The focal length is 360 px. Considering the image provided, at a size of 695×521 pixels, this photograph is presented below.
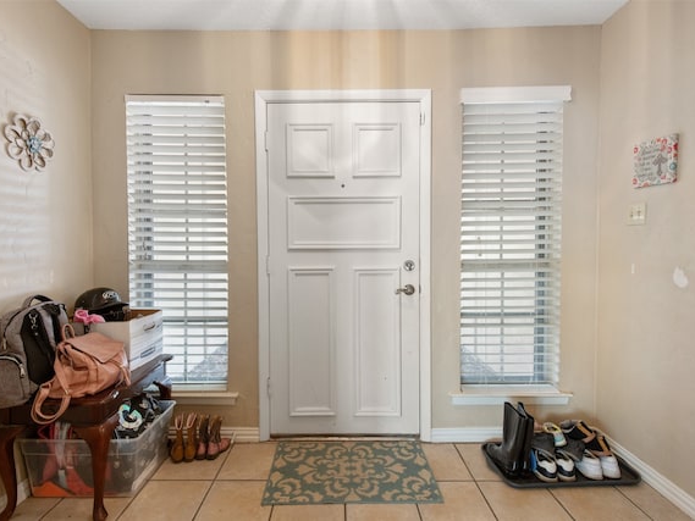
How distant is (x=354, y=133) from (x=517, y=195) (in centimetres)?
104

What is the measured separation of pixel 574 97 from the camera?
2149 millimetres

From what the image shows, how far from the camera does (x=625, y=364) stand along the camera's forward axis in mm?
1979

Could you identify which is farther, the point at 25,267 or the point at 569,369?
the point at 569,369

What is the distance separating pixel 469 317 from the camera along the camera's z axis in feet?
7.28

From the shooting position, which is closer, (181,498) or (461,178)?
(181,498)

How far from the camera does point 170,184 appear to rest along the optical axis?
215cm

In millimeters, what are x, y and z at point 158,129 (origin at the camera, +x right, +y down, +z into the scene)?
(-1133, -781, 2130)

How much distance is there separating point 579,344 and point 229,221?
223 cm

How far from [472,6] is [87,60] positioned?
7.21 ft

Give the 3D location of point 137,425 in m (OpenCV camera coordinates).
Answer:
(-1.05, 0.82, 1.78)

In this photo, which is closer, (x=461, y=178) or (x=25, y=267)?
(x=25, y=267)

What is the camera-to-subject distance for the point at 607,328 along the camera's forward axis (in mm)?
2111

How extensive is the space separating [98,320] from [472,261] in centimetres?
204

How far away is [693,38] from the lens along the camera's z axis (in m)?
1.62

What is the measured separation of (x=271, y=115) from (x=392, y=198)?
868 mm

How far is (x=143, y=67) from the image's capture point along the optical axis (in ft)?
6.88

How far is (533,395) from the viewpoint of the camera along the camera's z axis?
7.16ft

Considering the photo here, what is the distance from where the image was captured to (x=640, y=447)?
188 cm

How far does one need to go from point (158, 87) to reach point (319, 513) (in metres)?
2.41

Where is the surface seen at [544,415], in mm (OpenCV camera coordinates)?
(1184, 935, 2216)
